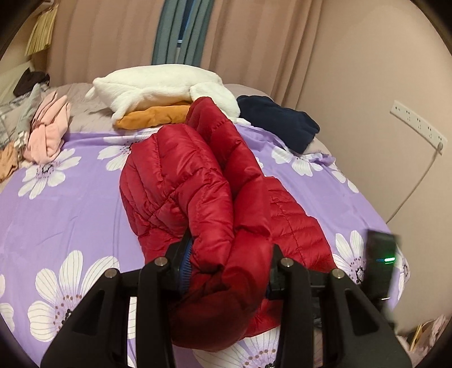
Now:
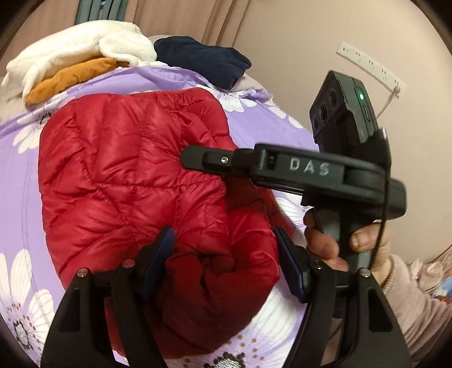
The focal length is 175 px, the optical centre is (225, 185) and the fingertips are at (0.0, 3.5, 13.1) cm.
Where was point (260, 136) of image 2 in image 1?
[324, 201]
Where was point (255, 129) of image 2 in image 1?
[321, 193]
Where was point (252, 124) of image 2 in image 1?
[318, 189]
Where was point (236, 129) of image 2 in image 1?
[306, 193]
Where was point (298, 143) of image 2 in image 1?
[354, 208]
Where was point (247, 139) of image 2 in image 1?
[314, 203]
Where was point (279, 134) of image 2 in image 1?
[339, 200]
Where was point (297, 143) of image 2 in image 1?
[352, 209]
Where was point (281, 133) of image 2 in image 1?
[341, 198]
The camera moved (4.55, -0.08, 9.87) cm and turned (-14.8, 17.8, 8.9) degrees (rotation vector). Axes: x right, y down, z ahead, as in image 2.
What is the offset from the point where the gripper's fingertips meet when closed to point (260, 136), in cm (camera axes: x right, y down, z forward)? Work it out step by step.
Match in image 1: (324, 201)
Lens distortion: too large to triangulate
Estimated depth ≈ 29.6 cm
Right of the camera ≈ 6.0 cm
Down from the camera ≈ -8.7 cm
From the fingertips = (right, down, depth) - fingertips = (6.0, -8.7, 29.6) - (0.0, 3.5, 13.1) = (6.0, -12.2, 16.5) cm
Would the fingertips close on that exact spot? no
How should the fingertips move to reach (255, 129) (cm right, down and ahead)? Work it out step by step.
Match in image 1: (321, 193)
Lens distortion: too large to triangulate
Estimated depth ≈ 30.9 cm
Right of the camera ≈ 5.5 cm
Down from the camera ≈ -10.5 cm
From the fingertips = (right, down, depth) - fingertips = (5.5, -10.5, 30.9) - (0.0, 3.5, 13.1) = (5.5, -14.0, 17.8) cm
Would the fingertips close on that exact spot? no
